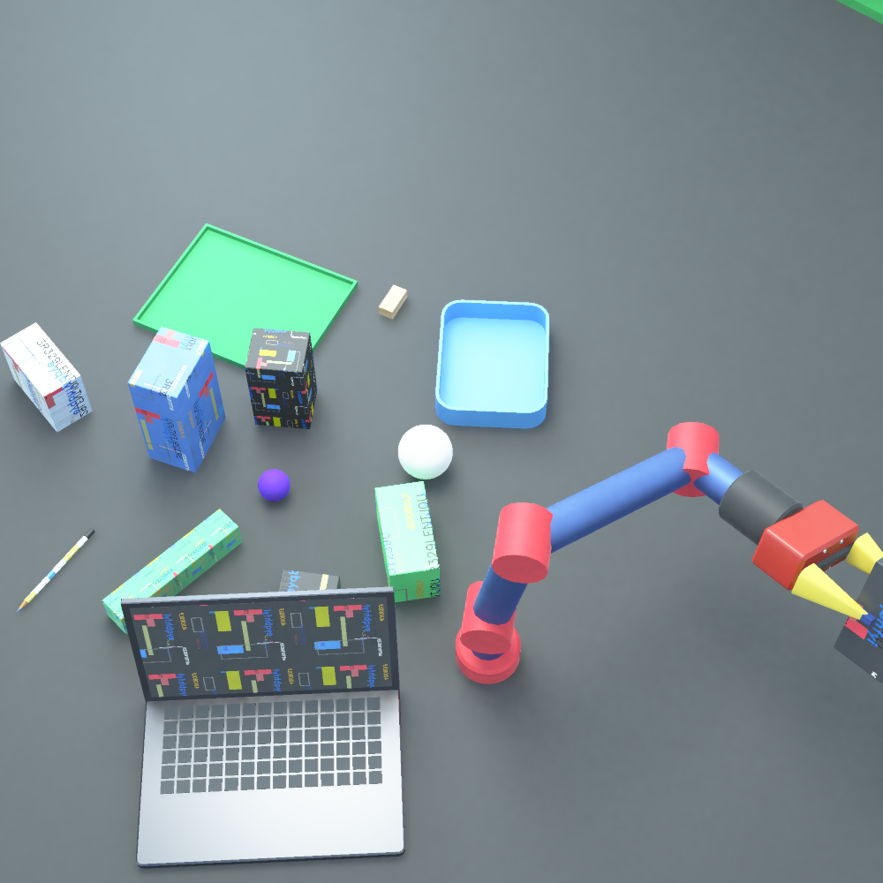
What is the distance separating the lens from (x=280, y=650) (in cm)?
186.4

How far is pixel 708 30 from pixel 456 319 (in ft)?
2.421

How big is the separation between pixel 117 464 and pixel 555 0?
1123 millimetres

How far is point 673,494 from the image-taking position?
2.099m

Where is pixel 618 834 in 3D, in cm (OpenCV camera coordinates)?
(20.7, 46.1, 183.9)

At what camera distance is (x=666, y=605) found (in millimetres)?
2007

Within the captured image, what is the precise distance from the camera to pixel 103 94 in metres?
2.526

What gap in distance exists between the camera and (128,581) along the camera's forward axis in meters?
1.984

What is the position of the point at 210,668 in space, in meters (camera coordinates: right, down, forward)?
(-0.277, 0.273, 1.883)

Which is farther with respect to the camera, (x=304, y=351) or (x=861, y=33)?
(x=861, y=33)

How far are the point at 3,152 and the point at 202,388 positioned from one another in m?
0.670

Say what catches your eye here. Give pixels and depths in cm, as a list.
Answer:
- ball (274, 485): 206.5 cm

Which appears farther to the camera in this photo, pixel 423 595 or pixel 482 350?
pixel 482 350

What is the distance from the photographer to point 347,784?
73.32 inches

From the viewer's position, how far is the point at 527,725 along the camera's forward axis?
1.917m

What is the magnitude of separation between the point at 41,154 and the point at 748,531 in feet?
4.271

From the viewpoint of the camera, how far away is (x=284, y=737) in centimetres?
189.6

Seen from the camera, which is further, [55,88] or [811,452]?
[55,88]
